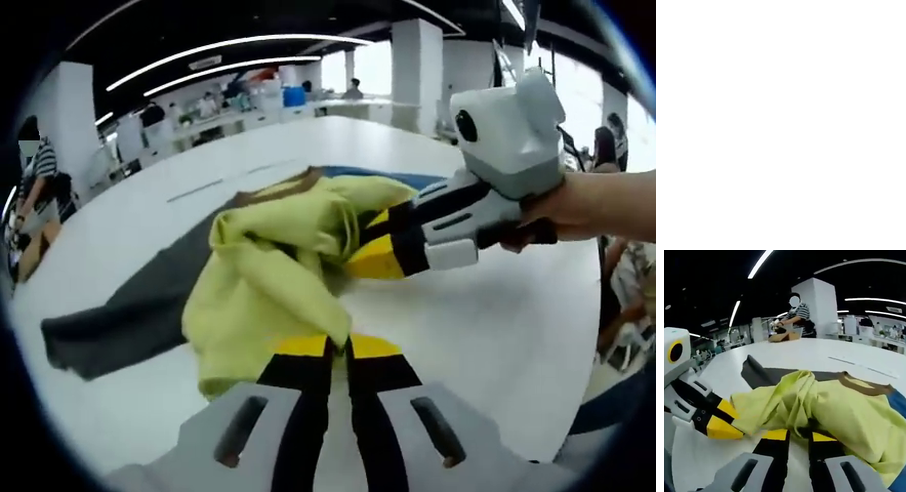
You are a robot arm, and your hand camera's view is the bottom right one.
1. Who's closer to the camera, the surface at (x=766, y=376) or the surface at (x=729, y=436)?
the surface at (x=729, y=436)
2. I'd like the distance from the camera to the surface at (x=734, y=445). Roughly is fine.
approx. 4 in
3. the depth at the surface at (x=738, y=389)? Roughly is fine.
approx. 10 in
4. Tell me whether the surface at (x=772, y=361) is closer to the camera than the surface at (x=728, y=394). True or false?
false
